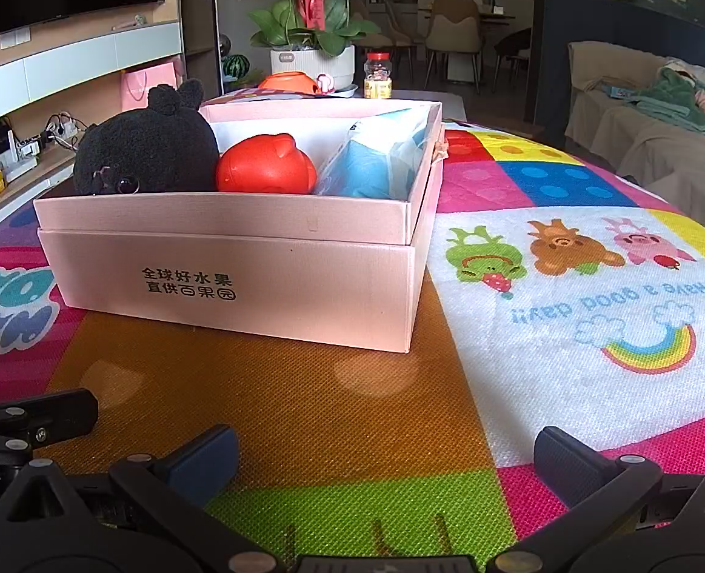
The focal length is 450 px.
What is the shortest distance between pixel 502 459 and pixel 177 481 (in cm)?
10.5

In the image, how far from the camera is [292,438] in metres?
0.151

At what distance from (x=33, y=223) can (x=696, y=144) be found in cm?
128.3

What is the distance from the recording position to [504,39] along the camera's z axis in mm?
3494

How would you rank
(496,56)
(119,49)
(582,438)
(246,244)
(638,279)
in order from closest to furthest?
(582,438) → (246,244) → (638,279) → (119,49) → (496,56)

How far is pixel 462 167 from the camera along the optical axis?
0.372 meters

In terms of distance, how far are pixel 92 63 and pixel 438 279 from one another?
7.186 feet

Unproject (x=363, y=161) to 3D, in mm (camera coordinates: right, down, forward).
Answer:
(5, -59, 208)

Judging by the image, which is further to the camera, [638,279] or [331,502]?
[638,279]

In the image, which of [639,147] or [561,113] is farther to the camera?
[561,113]

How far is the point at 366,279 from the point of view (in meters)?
0.171

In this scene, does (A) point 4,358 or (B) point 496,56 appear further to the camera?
(B) point 496,56

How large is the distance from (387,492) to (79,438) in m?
0.122

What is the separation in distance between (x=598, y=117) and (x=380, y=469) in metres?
1.597

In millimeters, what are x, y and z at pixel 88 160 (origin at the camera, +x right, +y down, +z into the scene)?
(-128, -63, 186)

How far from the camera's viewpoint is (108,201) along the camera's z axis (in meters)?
0.177

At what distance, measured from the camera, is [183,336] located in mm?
199

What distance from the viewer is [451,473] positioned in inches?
5.36

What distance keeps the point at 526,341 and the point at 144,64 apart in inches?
103.16

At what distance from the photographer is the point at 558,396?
0.160m

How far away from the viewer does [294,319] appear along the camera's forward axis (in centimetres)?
18.9

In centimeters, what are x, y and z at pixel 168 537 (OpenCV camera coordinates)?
(-3.1, 4.0, 6.1)

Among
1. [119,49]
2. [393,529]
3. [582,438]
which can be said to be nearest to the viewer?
[393,529]
